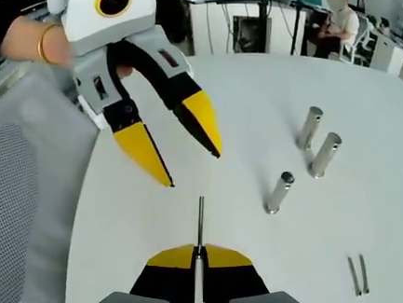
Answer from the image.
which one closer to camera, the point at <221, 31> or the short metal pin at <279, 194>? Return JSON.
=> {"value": "short metal pin at <279, 194>"}
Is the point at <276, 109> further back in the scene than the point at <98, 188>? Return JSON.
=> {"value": true}
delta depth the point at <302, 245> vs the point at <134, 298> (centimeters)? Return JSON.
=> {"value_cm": 12.4}
